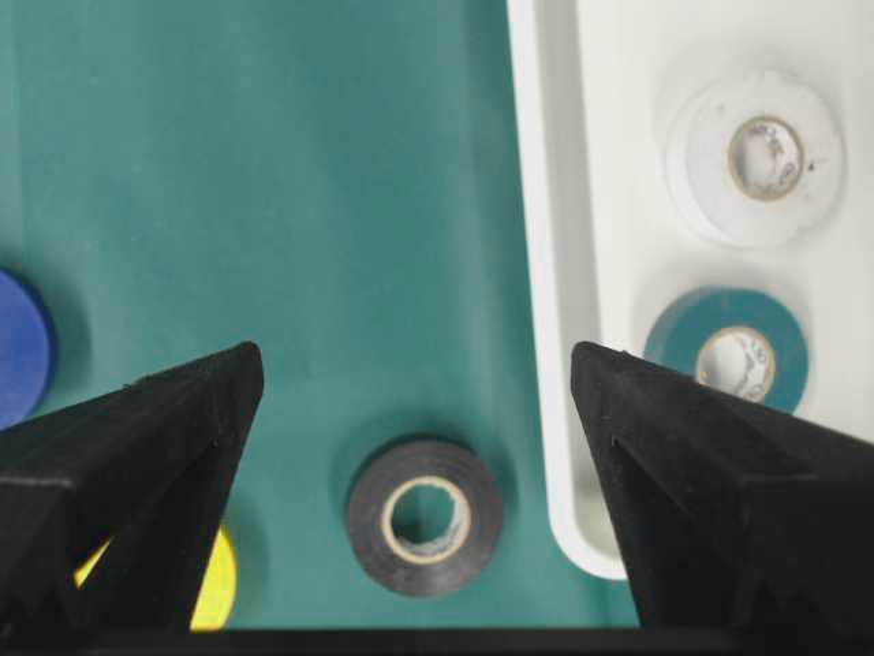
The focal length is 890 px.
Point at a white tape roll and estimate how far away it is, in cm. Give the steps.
Location: (754, 160)
Edges: (667, 159), (841, 159)
Apparent span = 841 - 667 = 174 px
True span ≈ 7.7 cm
Distance from the camera = focal length × true span / apparent span = 890 × 7.7 / 174 = 39.4 cm
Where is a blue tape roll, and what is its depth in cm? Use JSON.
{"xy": [708, 310], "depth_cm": 38.2}
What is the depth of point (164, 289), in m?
0.359
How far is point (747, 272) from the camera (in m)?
0.403
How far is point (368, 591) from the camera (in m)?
0.382
